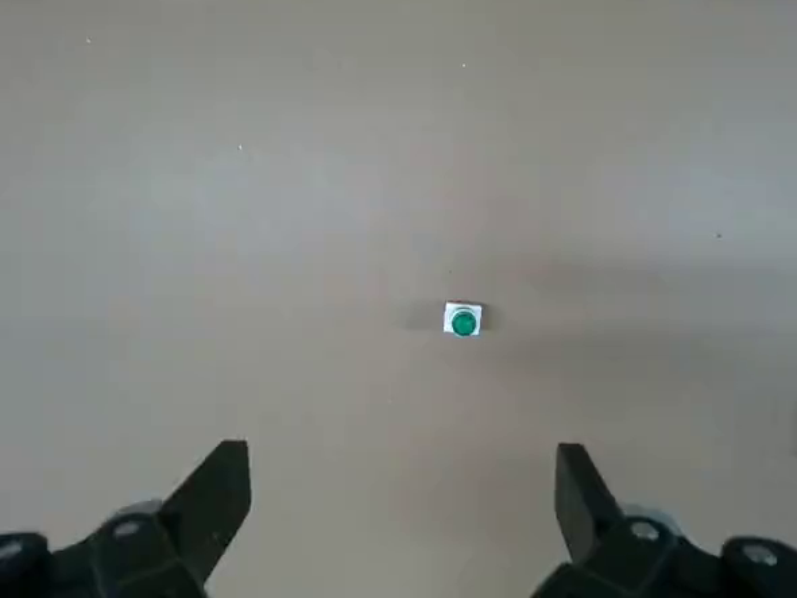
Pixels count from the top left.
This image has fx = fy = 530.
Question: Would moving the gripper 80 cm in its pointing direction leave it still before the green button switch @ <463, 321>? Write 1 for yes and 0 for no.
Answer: 0

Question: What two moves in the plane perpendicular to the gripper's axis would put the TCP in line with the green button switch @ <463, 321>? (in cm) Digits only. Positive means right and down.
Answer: [3.1, 3.7]

